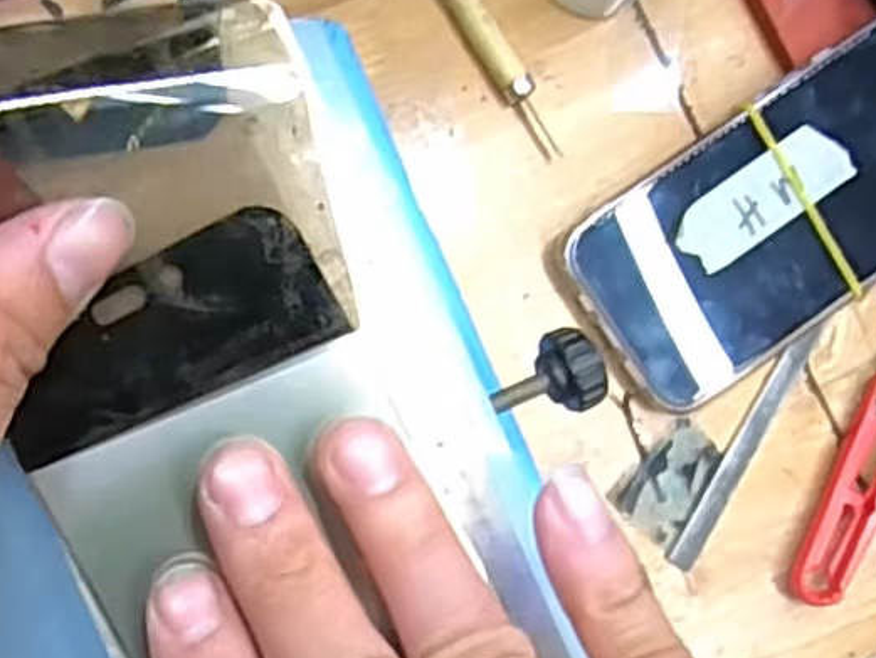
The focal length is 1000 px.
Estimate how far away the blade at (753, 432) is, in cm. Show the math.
Endpoints: (815, 326), (679, 570)
Physical span: about 9.6 cm
Span in pixels = sqrt((815 - 679)^2 + (570 - 326)^2) = 279 px
Distance from the camera = focal length * physical span / span in pixels = 1000 * 9.6 / 279 = 34.4 cm
